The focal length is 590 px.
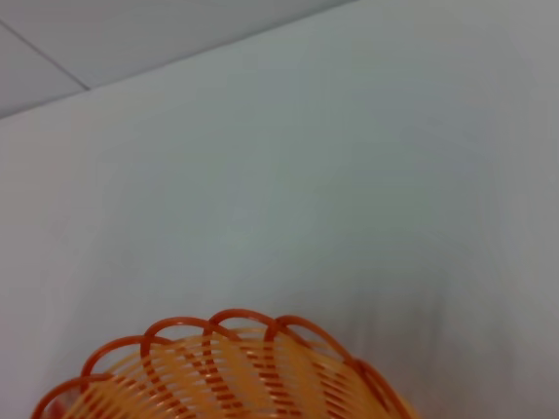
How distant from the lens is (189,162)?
1.294 ft

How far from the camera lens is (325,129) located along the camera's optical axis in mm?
334

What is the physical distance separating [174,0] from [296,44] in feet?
0.288

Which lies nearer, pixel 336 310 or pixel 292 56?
pixel 336 310

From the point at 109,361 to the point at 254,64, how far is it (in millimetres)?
211

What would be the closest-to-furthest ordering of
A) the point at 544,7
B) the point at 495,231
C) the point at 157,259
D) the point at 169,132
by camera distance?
the point at 495,231, the point at 544,7, the point at 157,259, the point at 169,132

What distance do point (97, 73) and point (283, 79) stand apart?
0.644 feet

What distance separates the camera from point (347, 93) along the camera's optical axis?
0.338 m

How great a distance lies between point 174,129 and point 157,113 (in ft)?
0.105

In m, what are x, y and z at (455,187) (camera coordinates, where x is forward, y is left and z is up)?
(0.268, -0.080, 0.010)

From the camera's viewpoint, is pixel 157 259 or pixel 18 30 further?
pixel 18 30

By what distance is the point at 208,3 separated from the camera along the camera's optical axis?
0.394 m

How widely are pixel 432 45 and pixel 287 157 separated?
0.100m

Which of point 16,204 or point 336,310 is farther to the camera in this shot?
point 16,204

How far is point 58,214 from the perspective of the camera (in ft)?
1.504

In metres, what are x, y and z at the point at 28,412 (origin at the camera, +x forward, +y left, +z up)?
(0.369, 0.153, -0.124)

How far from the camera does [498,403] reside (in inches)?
8.47

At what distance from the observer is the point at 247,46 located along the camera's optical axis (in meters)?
0.417

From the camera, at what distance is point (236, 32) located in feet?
1.370

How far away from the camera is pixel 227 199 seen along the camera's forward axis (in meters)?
0.355

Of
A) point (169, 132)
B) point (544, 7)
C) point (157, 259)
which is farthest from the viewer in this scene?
point (169, 132)

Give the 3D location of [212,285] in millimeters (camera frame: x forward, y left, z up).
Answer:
(328, 37, -42)

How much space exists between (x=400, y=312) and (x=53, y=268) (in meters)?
0.276
